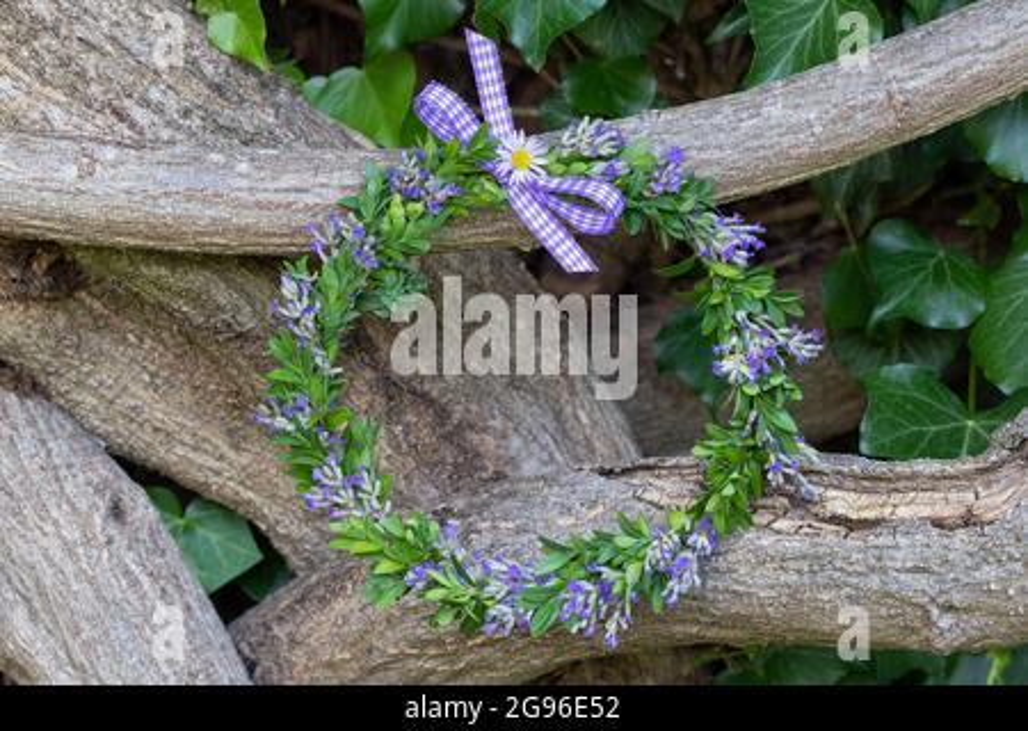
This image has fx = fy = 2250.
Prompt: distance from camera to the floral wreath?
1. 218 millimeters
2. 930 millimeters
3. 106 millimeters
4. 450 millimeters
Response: 2. 930 millimeters

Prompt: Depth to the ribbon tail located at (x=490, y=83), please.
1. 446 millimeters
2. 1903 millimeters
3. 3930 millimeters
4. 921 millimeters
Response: 4. 921 millimeters

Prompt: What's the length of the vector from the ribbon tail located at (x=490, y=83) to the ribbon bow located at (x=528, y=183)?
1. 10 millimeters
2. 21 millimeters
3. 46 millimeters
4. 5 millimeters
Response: 3. 46 millimeters

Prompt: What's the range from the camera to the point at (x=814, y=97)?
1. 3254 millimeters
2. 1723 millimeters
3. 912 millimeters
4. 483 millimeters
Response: 3. 912 millimeters

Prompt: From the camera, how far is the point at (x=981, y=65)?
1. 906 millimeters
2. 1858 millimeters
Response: 1. 906 millimeters

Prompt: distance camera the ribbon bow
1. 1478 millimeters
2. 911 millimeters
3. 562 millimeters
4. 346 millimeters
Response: 2. 911 millimeters

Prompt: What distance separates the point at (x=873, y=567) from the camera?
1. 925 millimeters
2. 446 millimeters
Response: 1. 925 millimeters

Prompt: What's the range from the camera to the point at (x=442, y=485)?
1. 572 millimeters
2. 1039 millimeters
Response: 2. 1039 millimeters

